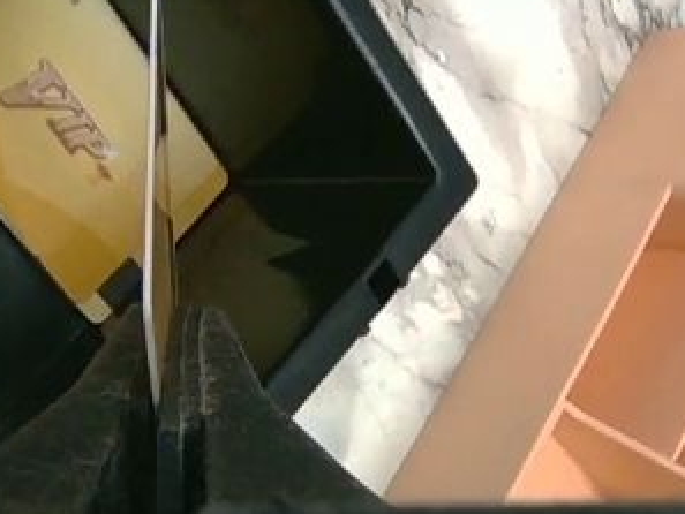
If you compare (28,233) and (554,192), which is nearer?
(28,233)

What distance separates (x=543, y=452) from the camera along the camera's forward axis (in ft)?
1.034

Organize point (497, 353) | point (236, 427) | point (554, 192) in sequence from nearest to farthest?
1. point (236, 427)
2. point (497, 353)
3. point (554, 192)

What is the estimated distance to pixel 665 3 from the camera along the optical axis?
39.9 cm

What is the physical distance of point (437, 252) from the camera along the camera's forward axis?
0.323 meters

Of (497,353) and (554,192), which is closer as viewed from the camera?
(497,353)

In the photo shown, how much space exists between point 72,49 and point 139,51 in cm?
1.8

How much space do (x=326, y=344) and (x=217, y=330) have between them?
64 mm

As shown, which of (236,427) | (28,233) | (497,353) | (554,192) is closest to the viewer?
(236,427)

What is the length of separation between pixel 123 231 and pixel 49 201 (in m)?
0.021

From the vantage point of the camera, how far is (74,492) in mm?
78

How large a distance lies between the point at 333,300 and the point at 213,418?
0.326 feet

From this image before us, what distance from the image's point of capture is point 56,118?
0.227 metres

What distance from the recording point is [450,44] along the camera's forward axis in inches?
12.73

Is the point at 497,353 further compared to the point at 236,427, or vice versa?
the point at 497,353

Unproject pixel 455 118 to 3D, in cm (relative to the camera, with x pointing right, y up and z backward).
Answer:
(3.5, 4.5, -32.7)

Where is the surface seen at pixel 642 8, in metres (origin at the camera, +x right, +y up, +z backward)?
(0.112, 0.095, -0.390)

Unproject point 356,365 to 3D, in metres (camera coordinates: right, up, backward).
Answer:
(0.003, -0.032, -0.303)

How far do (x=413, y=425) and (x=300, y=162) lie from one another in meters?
0.116

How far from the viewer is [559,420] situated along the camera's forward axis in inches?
12.11

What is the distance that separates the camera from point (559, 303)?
0.324 m

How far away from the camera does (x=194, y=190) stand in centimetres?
25.3

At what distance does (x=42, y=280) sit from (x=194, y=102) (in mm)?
58
